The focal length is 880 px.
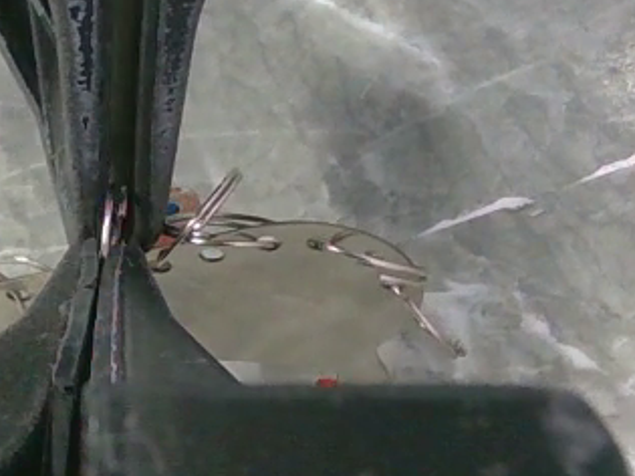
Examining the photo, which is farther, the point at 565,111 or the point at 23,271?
the point at 23,271

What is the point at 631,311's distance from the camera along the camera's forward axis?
8.57 inches

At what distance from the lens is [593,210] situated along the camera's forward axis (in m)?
0.229

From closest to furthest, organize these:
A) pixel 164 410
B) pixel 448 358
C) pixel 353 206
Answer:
1. pixel 164 410
2. pixel 448 358
3. pixel 353 206

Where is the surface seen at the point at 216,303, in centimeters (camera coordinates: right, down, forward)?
(-2.6, 1.7, 22.6)

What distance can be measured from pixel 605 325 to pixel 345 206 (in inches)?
2.72

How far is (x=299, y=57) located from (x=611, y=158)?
0.301 ft

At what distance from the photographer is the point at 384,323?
23.2cm

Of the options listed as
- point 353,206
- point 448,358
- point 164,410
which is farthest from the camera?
point 353,206

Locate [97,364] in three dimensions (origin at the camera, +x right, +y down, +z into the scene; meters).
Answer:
(-0.023, 0.013, 0.091)

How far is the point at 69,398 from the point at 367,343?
154 millimetres

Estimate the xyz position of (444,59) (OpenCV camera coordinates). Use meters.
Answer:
(0.035, -0.051, 0.256)

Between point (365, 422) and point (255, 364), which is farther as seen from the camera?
point (255, 364)

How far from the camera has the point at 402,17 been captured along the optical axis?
0.265m

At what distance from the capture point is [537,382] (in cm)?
21.6

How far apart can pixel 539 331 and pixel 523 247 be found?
21mm

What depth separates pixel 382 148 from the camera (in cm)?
24.9

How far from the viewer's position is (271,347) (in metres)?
0.233

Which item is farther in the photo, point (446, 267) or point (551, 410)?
point (446, 267)

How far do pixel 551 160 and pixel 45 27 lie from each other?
0.456 ft

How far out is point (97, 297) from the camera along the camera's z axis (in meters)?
0.114

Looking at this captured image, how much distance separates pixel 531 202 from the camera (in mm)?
233

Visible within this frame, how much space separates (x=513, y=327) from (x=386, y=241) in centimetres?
3.7
